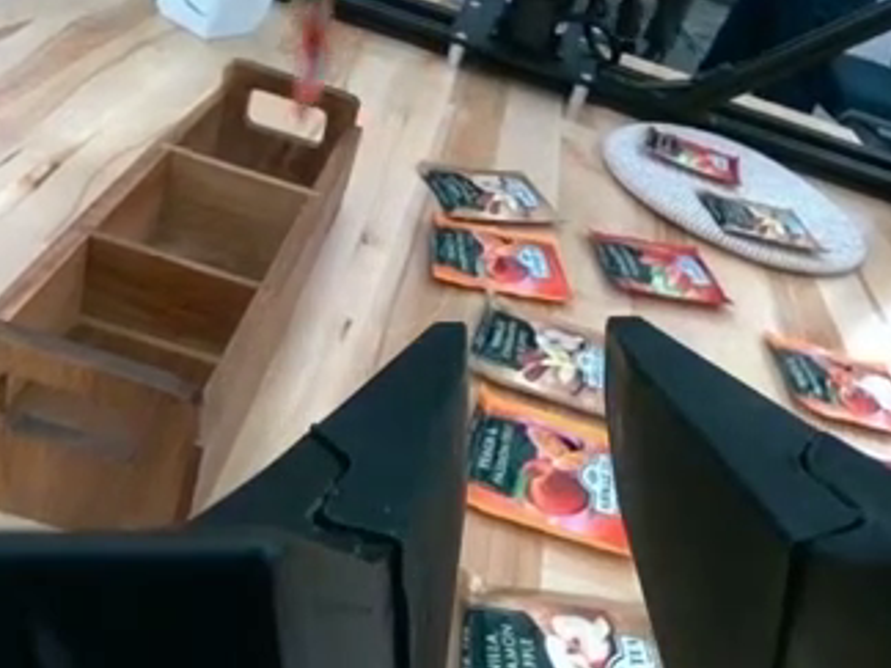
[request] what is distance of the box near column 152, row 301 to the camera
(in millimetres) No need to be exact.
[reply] about 332 mm
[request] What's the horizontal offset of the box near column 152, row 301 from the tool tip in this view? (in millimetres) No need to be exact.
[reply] left by 127 mm
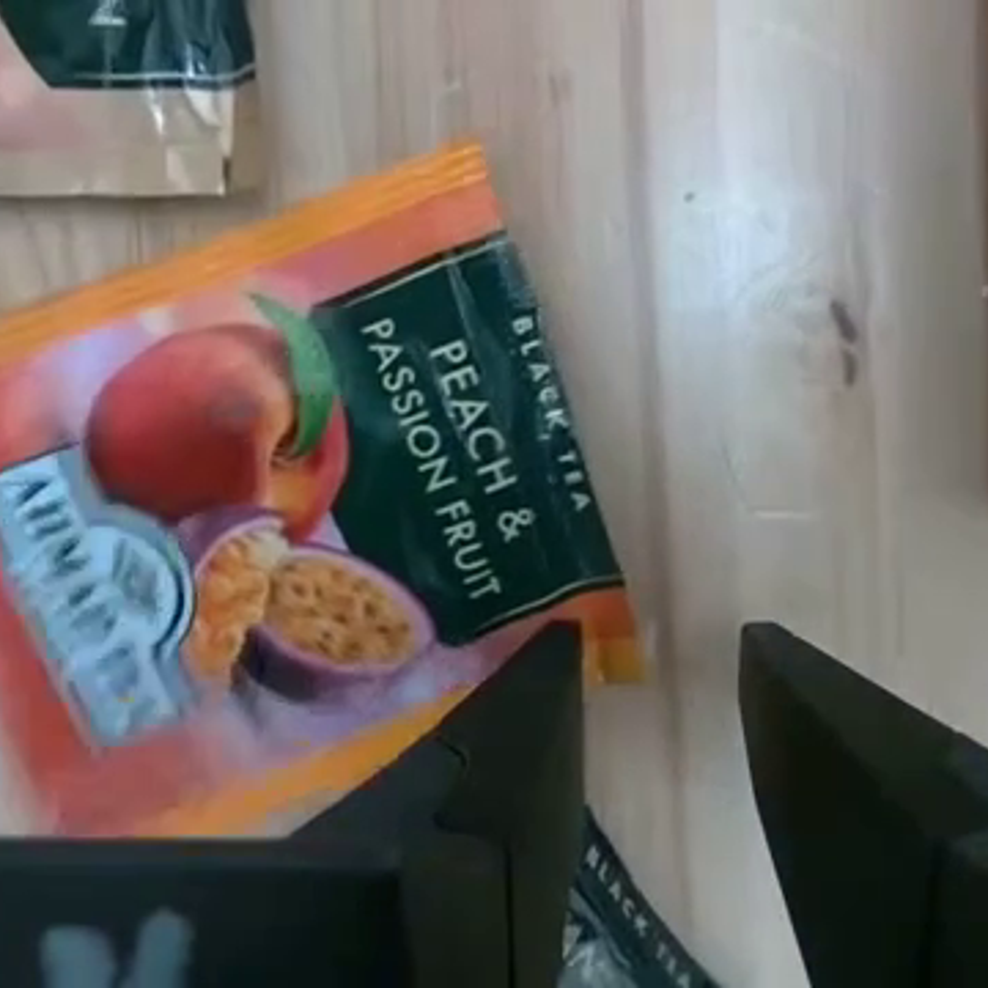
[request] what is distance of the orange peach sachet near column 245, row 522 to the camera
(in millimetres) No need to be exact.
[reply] about 103 mm
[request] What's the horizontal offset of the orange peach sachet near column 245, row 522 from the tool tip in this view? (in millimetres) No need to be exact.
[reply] left by 49 mm
